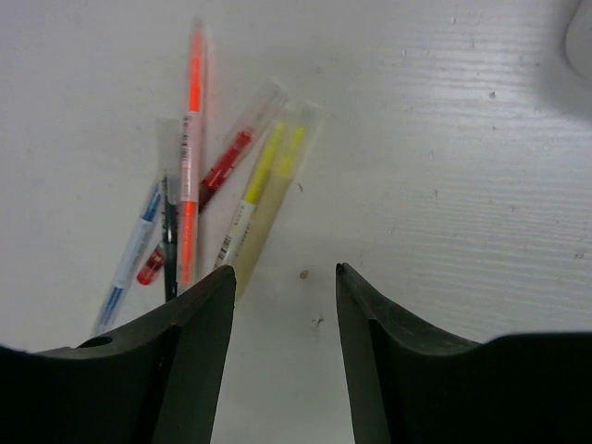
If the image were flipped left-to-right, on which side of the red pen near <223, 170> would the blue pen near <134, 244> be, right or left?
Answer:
right
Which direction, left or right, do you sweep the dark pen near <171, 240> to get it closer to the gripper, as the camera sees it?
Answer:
right
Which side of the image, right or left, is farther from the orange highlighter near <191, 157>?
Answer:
right
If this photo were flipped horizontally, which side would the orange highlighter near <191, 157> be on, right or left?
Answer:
right
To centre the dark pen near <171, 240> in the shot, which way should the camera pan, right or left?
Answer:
left
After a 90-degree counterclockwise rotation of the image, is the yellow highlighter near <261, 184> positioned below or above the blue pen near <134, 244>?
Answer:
above
